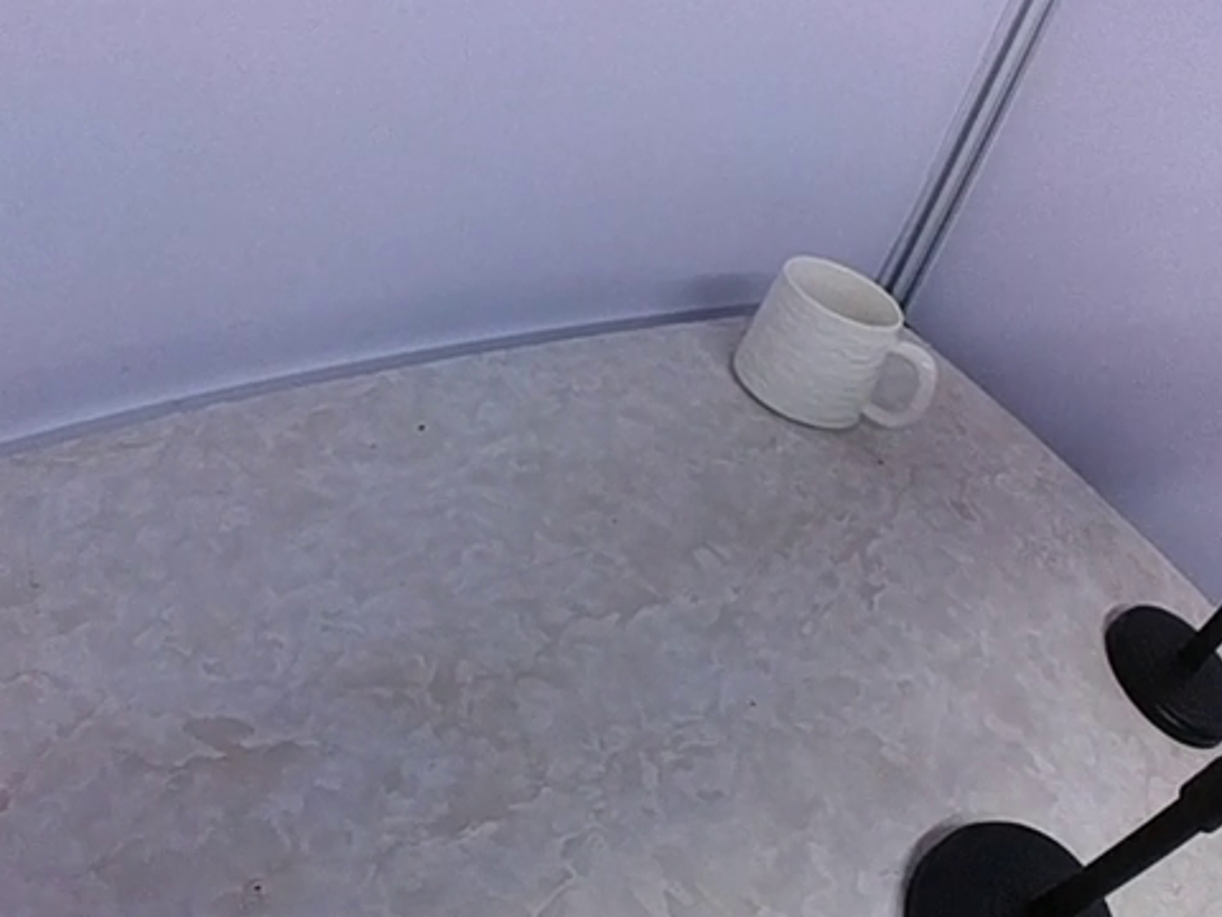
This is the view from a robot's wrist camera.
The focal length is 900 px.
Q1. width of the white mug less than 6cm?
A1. No.

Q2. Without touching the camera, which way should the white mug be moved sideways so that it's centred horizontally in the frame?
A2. Left.

